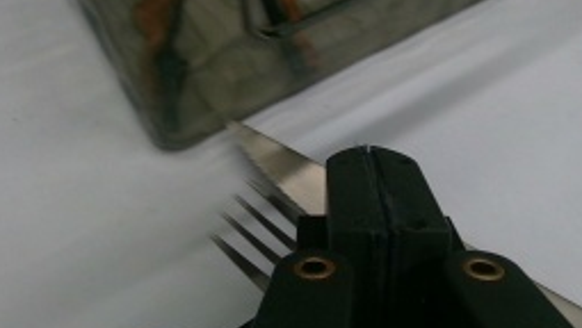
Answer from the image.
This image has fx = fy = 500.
distance from camera to the fork at 256,222?
Options: 30.0 centimeters | 7.0 centimeters | 14.5 centimeters
14.5 centimeters
Compute the depth of the surface at 254,119 in camera coordinates.
Options: 32.7 centimeters | 65.3 centimeters | 16.3 centimeters
16.3 centimeters
Along the viewing direction, how far away is the surface at 174,23?
Options: 28.1 centimeters | 11.6 centimeters | 18.0 centimeters
11.6 centimeters
Depth to the surface at 382,128, please.
Options: 8.9 centimeters | 28.7 centimeters | 51.5 centimeters | 16.0 centimeters
16.0 centimeters
Does the surface at 213,51 lie beyond 18 centimeters of the camera?
Options: Yes | No
No
Quick one: depth of the surface at 439,215?
Options: 4.9 centimeters | 3.0 centimeters | 12.5 centimeters | 7.8 centimeters
7.8 centimeters
Tell me how far into the scene the surface at 268,238 sits, measured from the camera.
Options: 14.2 centimeters | 8.5 centimeters
14.2 centimeters
how far away is the surface at 389,101 from the camera in this shot
Options: 26.0 centimeters | 16.5 centimeters | 10.4 centimeters
16.5 centimeters
